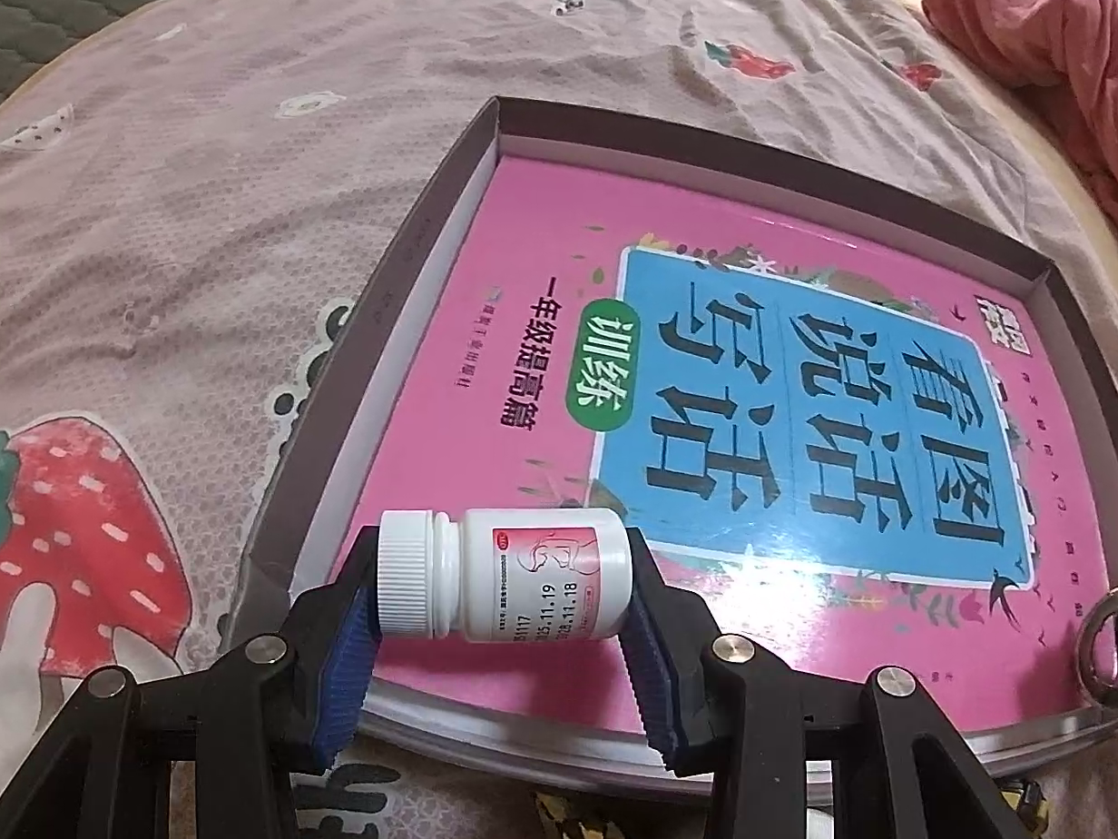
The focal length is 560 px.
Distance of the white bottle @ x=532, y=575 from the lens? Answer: 96mm.
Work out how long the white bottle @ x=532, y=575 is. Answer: 46mm.
